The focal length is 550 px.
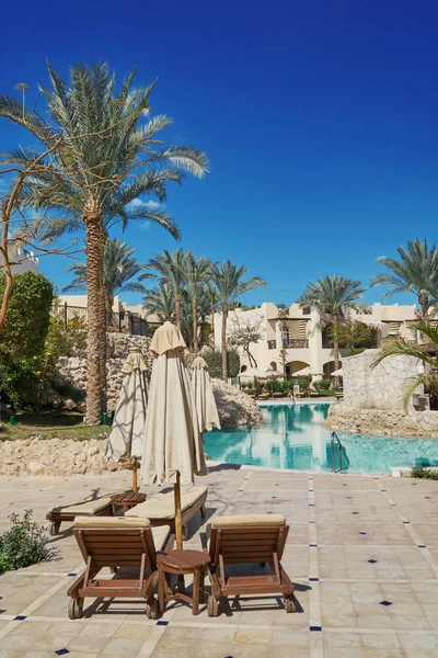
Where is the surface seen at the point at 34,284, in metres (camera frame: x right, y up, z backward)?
(-6.02, 1.45, -17.92)

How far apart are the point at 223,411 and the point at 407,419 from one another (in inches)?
347

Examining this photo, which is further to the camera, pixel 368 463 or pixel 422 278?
pixel 422 278

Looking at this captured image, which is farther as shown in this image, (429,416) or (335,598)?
(429,416)

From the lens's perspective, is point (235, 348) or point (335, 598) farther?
point (235, 348)

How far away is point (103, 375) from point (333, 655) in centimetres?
1449

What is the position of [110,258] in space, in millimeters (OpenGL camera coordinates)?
(-6830, 4428, -34438)

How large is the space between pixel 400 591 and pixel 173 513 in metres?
2.88

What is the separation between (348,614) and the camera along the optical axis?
498 cm

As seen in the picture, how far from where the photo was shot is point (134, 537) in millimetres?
5070

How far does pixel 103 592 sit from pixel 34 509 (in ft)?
16.7

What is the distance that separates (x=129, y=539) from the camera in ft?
16.7

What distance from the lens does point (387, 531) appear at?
7.64 metres

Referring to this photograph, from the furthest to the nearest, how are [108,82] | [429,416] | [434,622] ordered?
1. [429,416]
2. [108,82]
3. [434,622]

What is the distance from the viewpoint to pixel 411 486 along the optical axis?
1070cm

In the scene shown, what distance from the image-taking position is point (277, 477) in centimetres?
1197

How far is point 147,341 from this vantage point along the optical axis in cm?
3020

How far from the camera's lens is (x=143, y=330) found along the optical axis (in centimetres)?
4469

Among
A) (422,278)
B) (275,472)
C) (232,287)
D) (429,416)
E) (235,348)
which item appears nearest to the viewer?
(275,472)

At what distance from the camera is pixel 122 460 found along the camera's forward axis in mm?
13477

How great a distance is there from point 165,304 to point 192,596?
42.3 meters

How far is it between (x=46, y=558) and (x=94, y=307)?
11.7 metres

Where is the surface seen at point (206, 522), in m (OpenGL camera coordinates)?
(-0.19, -2.98, -8.46)
